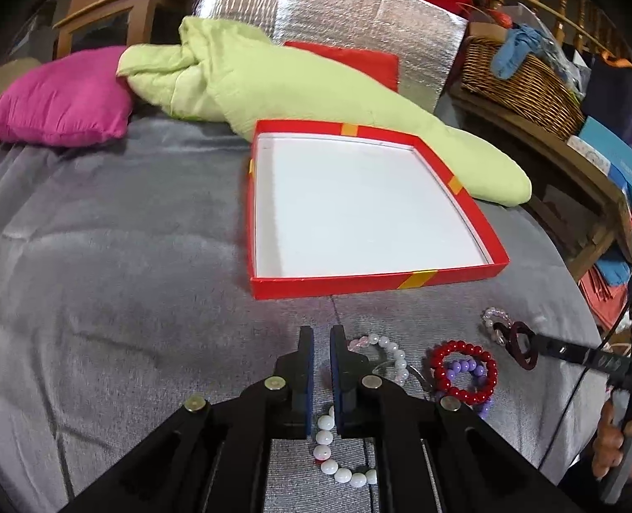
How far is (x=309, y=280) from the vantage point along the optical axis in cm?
17.7

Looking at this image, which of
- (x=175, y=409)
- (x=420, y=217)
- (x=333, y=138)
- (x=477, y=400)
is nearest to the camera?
(x=175, y=409)

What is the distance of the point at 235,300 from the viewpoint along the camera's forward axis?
0.18 metres

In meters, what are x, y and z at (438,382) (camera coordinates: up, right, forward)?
(-0.086, 0.085, 0.147)

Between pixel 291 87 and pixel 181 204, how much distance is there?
226mm

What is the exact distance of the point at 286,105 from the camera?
32.1 cm

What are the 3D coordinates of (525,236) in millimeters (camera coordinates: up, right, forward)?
(47, 437, 400)

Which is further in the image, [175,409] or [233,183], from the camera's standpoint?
[233,183]

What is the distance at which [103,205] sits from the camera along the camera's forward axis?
219 millimetres

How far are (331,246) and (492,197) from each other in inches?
16.73

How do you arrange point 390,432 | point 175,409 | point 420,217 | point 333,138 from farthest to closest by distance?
point 333,138 > point 420,217 > point 175,409 > point 390,432

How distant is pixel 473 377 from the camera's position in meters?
0.16

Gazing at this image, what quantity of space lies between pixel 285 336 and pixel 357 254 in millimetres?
104

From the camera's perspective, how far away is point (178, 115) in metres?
0.33

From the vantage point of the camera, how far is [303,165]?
0.31 metres

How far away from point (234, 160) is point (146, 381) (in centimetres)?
30.9

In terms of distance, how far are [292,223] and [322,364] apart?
0.453ft

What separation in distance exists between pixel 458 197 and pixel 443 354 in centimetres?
22.9

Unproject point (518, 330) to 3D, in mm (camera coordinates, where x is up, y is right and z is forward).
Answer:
(-74, 211, 196)

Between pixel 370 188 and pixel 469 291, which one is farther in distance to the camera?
pixel 370 188

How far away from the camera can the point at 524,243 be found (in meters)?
0.37

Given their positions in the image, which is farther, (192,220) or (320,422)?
(192,220)

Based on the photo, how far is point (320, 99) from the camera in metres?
0.33
